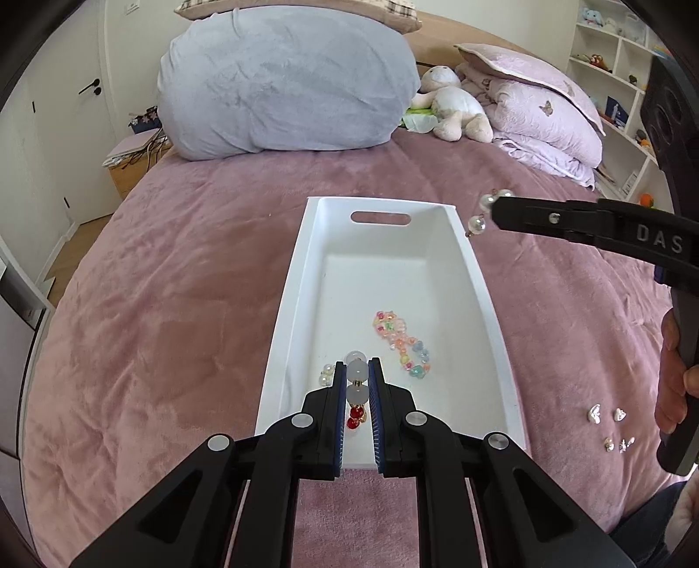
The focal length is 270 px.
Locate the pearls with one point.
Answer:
(478, 223)

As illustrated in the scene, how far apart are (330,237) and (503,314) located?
0.259 meters

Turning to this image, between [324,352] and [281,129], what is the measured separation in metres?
0.485

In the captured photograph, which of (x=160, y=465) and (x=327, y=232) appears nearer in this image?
(x=160, y=465)

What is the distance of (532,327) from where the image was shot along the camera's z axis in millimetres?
303

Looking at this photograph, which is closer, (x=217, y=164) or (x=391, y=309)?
(x=391, y=309)

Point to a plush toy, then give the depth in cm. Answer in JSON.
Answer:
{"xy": [454, 105], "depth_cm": 64.8}

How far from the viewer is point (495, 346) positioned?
0.622 feet

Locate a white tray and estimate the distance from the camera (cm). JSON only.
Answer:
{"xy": [481, 279], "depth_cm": 23.4}

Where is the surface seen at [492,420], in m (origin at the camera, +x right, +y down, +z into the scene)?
(0.107, 0.091, 0.171)

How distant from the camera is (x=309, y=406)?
0.296 ft

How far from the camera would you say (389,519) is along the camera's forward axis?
0.182m

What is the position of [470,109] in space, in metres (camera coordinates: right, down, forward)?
(0.382, -0.620, 0.638)

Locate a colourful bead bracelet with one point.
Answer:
(401, 344)

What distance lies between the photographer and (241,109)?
403 mm

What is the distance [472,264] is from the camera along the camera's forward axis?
9.66 inches

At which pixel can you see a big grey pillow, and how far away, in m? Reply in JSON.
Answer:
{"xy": [284, 82], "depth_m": 0.378}

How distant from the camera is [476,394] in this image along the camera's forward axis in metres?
0.206

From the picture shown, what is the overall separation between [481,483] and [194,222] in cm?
48.3

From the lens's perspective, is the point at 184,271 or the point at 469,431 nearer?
the point at 469,431

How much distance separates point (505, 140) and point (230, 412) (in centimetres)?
105.5

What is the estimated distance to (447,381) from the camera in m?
0.272
